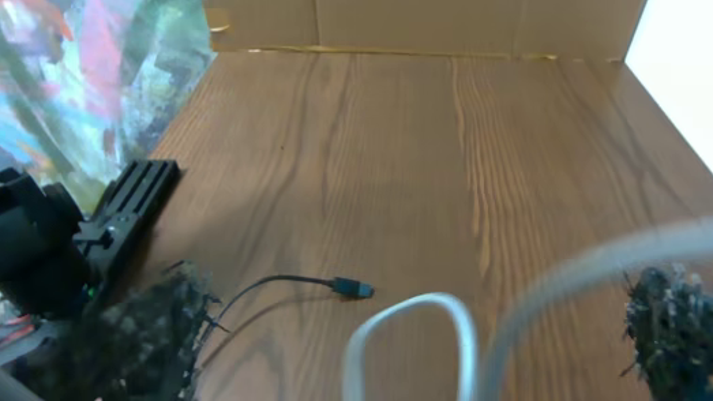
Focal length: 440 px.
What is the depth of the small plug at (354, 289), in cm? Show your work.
Real size ~ 4.4 cm
Endpoints: (331, 285), (373, 293)
Apparent size = sqrt((373 - 331)**2 + (293 - 285)**2) = 43 px
Distance from the camera = focal length * real size / apparent size = 440 * 4.4 / 43 = 45.0 cm
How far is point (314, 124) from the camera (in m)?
0.692
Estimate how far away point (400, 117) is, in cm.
71.0
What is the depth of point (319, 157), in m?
0.633
